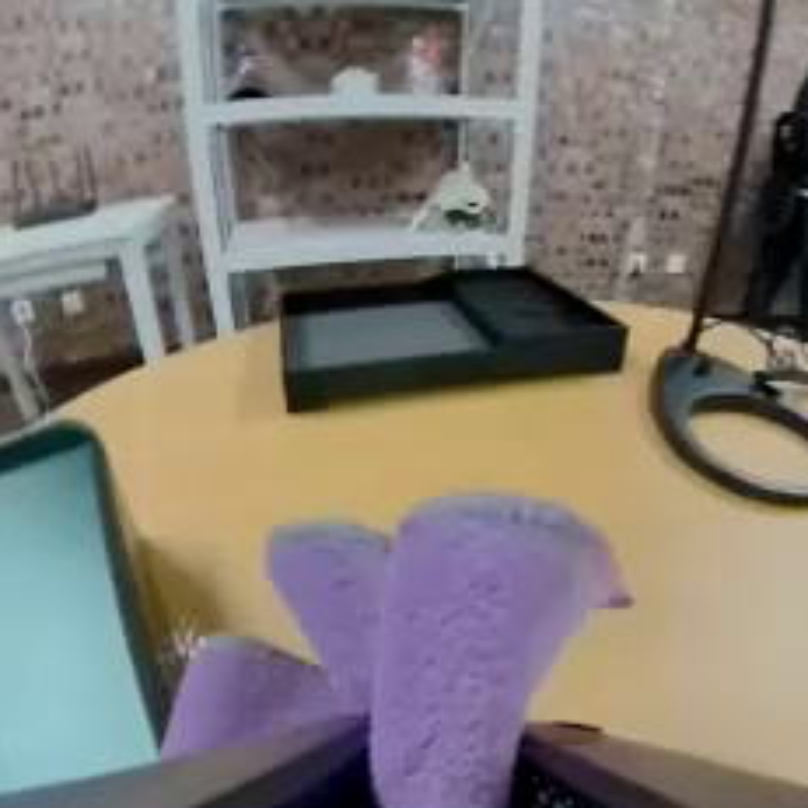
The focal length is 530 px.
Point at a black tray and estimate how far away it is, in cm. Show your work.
Location: (459, 330)
Endpoints: (283, 353), (602, 313)
Size in the image = √((602 - 283)² + (353 - 313)²) = 321 px
Real size ≈ 31.1 cm
Distance = focal length × real size / size in the image = 530 × 31.1 / 321 = 51.3 cm
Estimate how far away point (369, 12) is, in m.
1.65
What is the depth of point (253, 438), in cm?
37.2
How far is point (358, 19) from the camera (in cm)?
166.1
